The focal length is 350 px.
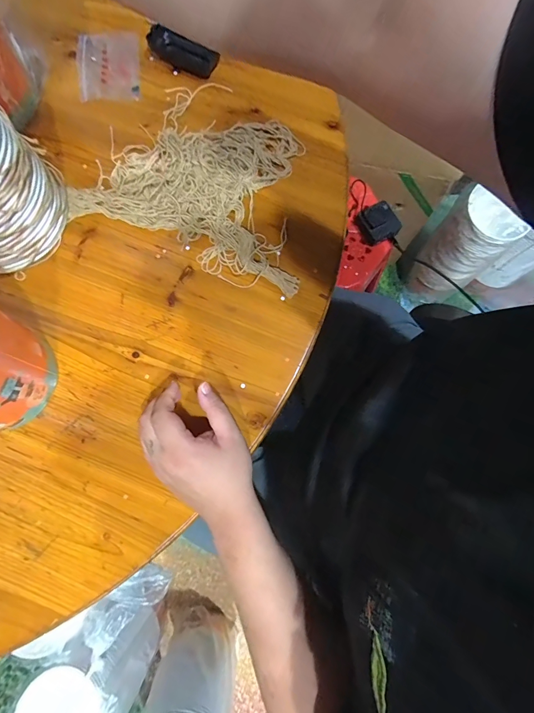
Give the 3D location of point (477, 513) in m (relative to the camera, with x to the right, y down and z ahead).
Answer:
(0.134, 0.100, 0.223)

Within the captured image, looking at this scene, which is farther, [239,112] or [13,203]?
[239,112]

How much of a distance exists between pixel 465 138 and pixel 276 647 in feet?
1.47

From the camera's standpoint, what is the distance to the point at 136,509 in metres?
0.40

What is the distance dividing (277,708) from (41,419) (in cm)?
39.3

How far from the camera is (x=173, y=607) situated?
3.426ft

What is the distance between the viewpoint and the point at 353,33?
193 mm

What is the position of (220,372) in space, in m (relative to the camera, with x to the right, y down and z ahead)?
(-0.059, 0.020, 0.441)

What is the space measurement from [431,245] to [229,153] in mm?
743

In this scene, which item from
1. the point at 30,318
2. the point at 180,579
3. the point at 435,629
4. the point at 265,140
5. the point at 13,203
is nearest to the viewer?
the point at 435,629

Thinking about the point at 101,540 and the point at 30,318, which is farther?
the point at 30,318

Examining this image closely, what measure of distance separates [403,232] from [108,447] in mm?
963

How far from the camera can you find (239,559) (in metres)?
0.35

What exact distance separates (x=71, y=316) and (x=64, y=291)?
3.7cm

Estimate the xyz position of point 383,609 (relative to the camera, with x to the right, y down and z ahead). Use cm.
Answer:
(8.1, 17.7, 24.5)

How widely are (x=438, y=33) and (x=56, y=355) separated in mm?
474

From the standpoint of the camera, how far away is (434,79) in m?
0.20

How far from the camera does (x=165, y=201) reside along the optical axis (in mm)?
469

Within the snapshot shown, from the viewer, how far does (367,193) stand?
797mm

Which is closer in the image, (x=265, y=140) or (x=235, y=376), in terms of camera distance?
(x=235, y=376)

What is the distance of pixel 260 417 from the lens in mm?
428

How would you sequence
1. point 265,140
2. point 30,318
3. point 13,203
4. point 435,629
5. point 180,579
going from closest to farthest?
point 435,629, point 13,203, point 30,318, point 265,140, point 180,579

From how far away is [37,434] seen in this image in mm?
422
